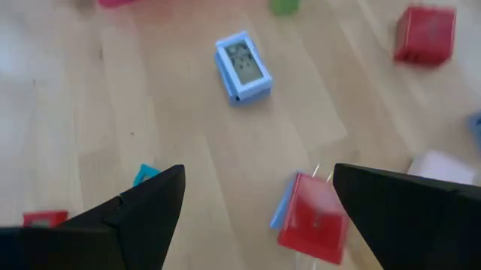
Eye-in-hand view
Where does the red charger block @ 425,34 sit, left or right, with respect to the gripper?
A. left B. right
B.
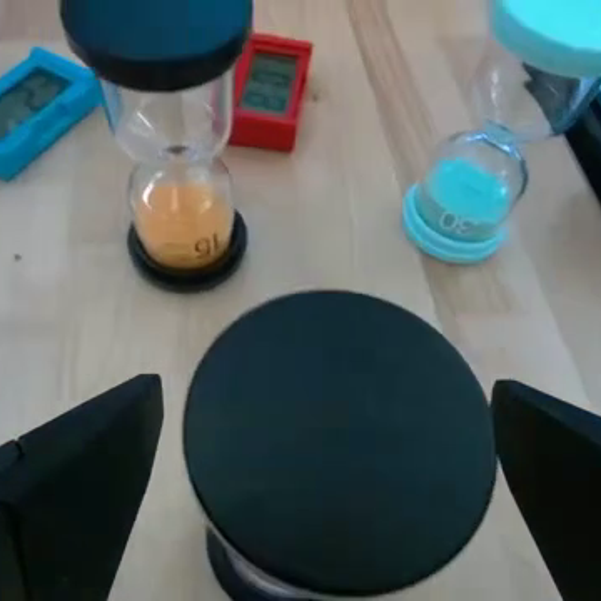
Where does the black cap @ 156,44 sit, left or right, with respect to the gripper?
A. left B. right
A.
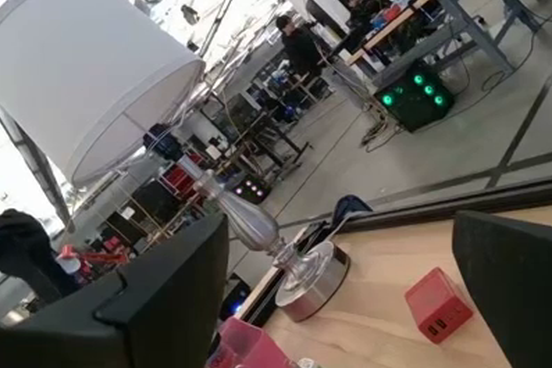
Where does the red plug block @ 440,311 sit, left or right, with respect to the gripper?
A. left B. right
B.
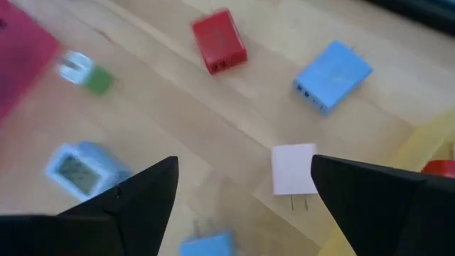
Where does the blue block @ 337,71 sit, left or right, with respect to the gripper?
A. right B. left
A.
